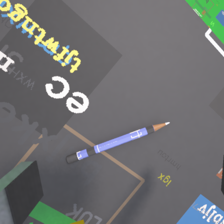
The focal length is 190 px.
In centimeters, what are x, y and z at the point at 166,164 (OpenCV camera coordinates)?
(5.9, 5.7, 20.1)

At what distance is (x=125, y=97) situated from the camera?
0.609ft

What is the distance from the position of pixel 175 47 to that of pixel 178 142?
9.7cm

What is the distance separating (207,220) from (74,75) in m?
0.224

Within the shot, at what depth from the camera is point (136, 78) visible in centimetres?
18.3

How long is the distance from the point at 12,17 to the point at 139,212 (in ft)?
0.718

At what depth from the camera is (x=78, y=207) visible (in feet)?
0.662

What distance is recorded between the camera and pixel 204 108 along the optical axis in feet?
0.632

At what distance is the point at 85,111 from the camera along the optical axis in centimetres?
18.6

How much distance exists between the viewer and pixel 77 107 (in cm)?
18.5

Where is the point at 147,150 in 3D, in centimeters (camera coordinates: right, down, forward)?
(3.7, 4.0, 19.6)

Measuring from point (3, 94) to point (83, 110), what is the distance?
0.066 metres

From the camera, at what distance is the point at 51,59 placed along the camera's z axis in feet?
0.578

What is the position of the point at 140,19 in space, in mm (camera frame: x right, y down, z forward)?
(27, -85, 174)

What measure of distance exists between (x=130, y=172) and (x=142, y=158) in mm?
19

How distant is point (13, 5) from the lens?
0.551 feet

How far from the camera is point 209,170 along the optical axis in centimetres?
20.6
